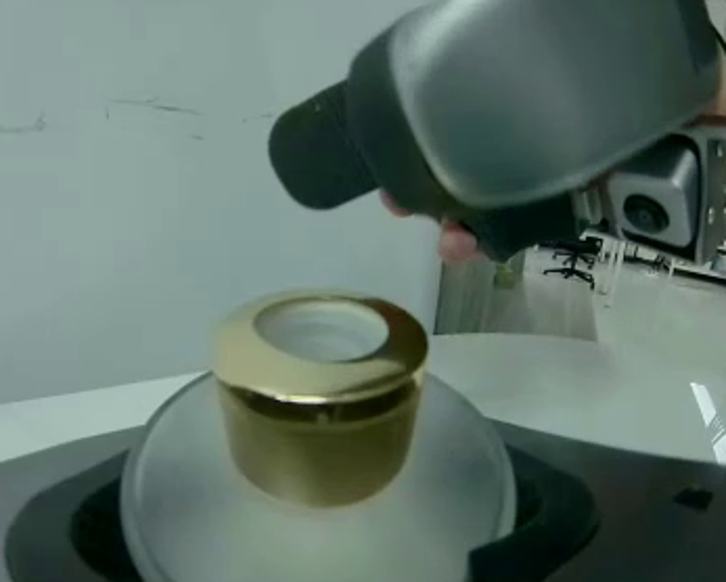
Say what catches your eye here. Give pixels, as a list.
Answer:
- small container (321, 545)
- gold cap (321, 396)

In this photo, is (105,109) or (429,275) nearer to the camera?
(105,109)

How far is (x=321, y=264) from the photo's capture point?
41.4 cm

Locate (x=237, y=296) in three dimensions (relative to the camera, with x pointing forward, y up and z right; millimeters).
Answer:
(308, -6, -129)

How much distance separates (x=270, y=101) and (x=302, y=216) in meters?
0.135

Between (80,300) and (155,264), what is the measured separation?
0.067 meters

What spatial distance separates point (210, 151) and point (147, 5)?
5.41 inches

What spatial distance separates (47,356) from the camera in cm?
16.3

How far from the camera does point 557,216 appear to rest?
0.388 feet

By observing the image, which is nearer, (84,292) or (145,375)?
(84,292)

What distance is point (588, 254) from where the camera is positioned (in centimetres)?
390.7

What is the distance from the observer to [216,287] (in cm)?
28.5

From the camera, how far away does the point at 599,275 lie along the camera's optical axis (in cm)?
374.6

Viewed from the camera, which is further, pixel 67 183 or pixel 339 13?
pixel 339 13

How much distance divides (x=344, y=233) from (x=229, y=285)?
0.196 metres

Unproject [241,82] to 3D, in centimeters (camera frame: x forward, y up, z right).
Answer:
(25.0, 20.0, -11.1)

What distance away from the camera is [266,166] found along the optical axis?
302 millimetres

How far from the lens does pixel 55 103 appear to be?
13.1 cm
